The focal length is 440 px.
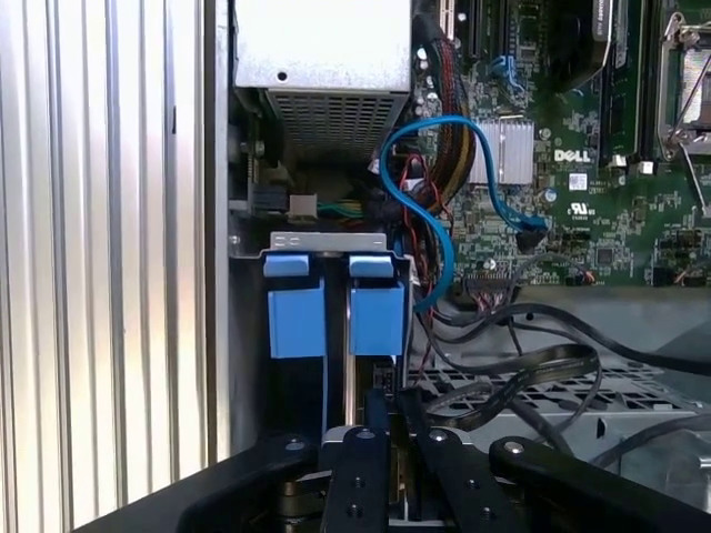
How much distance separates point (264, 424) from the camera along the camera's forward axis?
25.8cm

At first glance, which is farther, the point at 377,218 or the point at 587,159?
the point at 587,159

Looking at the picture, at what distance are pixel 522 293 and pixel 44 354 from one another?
0.347 m

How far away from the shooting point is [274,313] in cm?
16.8

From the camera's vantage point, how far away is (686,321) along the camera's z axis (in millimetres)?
334

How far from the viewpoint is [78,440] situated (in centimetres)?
31.6

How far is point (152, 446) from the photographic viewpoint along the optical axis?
1.052 ft

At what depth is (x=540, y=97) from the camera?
30.4cm

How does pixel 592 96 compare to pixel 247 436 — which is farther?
pixel 592 96

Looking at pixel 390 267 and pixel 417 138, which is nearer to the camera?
pixel 390 267

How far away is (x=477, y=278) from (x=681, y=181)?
0.168m

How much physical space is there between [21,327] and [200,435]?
14.8cm

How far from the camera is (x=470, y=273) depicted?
309 mm

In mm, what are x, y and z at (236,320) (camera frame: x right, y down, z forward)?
(-45, 18, 168)

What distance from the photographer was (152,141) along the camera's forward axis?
0.312 m

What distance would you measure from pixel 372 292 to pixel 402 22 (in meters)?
0.098

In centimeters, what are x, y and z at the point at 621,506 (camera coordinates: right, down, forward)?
(5.2, 4.5, 8.4)

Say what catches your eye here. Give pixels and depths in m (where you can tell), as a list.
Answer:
- blue-framed disk [378,315]: 0.169 m
- motherboard [578,133]: 0.308 m
- looping blue cable [447,251]
